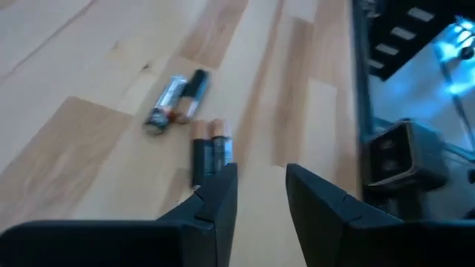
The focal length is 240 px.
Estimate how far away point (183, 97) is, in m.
0.179
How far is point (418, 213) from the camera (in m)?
0.150
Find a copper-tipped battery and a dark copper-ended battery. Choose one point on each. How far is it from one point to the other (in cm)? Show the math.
Copper-tipped battery: pixel (197, 86), depth ≈ 18.7 cm
Dark copper-ended battery: pixel (202, 144), depth ≈ 16.2 cm
Difference in the image plane ≈ 4.5 cm
Depth difference = 18.7 - 16.2 = 2.5 cm
Distance = sqrt(difference in the image plane^2 + depth difference^2) = sqrt(4.5^2 + 2.5^2) = 5.1 cm
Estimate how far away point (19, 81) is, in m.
0.164
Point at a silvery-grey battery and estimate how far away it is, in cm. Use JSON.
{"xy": [157, 122], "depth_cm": 16.3}
